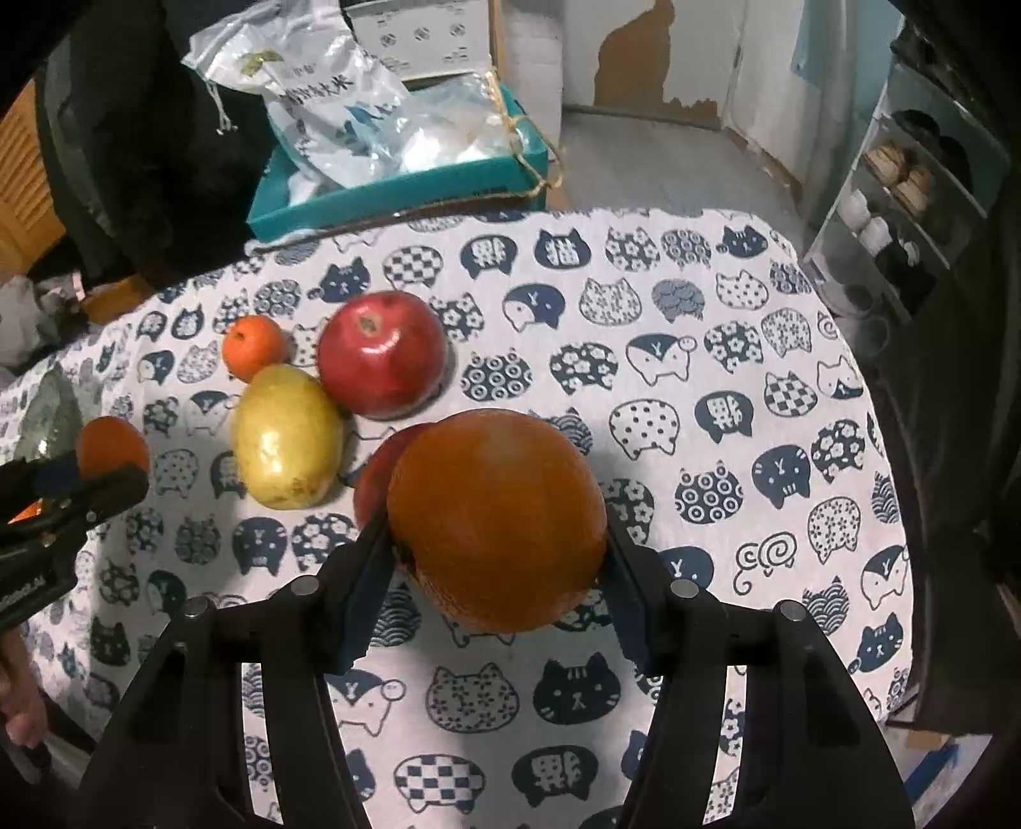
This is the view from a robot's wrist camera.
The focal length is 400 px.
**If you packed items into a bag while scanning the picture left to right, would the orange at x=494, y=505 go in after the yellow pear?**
yes

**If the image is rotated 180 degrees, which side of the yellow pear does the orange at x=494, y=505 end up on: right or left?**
left

